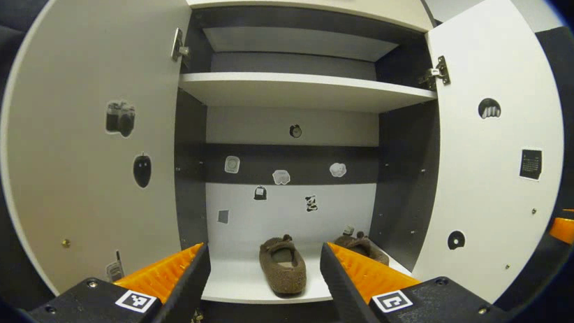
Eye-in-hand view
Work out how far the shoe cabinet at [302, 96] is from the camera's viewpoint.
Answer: Approx. 426 mm
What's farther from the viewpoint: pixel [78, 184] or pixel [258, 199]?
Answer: Pixel [258, 199]
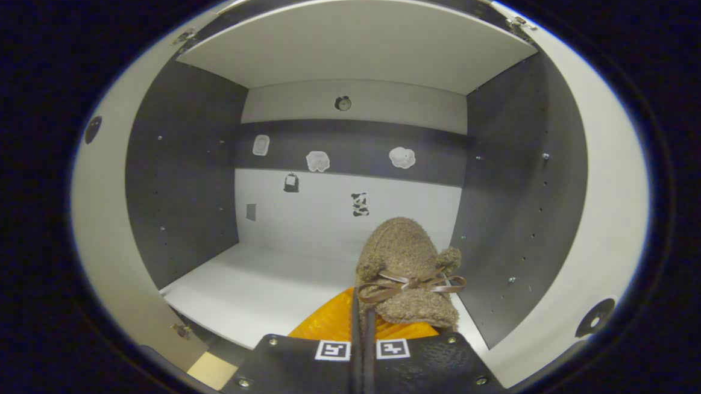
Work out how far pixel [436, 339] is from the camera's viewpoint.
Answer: Approx. 56 mm
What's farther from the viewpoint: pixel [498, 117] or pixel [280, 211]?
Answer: Pixel [280, 211]
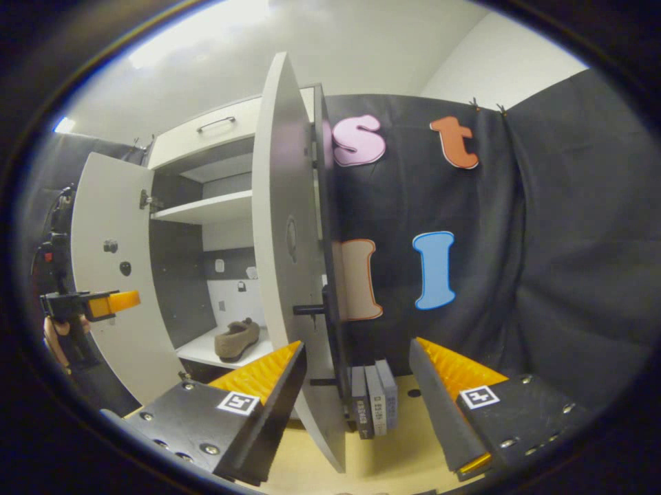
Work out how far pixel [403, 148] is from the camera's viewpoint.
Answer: Approx. 660 mm
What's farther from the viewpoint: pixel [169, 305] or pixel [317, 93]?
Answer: Pixel [169, 305]
